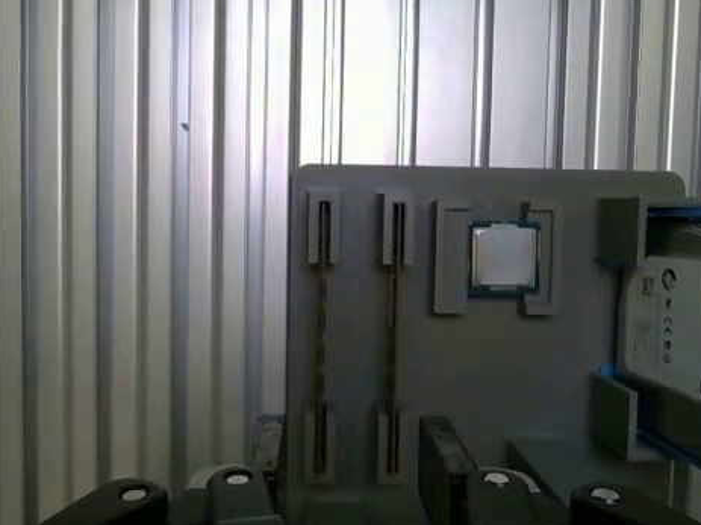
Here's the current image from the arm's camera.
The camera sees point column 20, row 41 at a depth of 29.6 cm.
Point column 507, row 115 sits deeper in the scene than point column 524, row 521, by 22.1 cm.
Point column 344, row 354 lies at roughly 31.5 cm from the camera.
